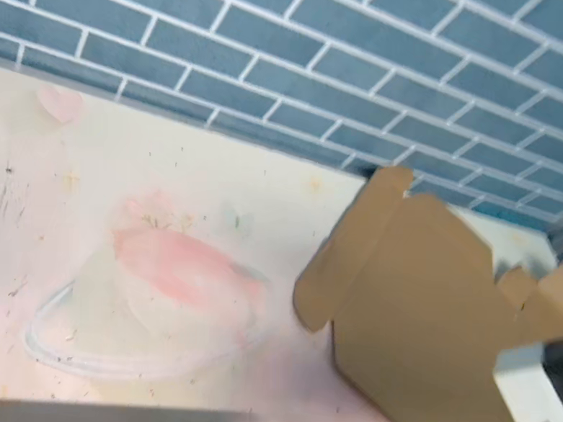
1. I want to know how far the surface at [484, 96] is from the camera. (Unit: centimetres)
73.0 centimetres or so.
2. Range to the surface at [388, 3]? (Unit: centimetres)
Around 58.4 centimetres.
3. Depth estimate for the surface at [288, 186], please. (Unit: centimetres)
Looks like 64.9 centimetres.
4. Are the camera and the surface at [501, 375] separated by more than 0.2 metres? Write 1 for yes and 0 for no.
1
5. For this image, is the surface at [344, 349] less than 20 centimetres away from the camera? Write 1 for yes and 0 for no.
0
